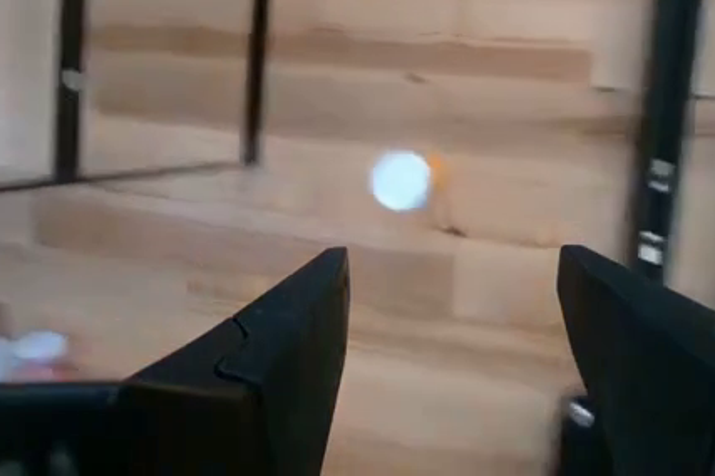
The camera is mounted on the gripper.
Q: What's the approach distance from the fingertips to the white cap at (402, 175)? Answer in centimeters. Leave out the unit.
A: 15.0
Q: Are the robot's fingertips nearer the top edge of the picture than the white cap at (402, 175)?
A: no
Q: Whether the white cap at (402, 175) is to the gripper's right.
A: no
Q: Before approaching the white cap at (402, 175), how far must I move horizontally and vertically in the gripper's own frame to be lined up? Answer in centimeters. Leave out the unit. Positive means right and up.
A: [-1.5, -3.6]
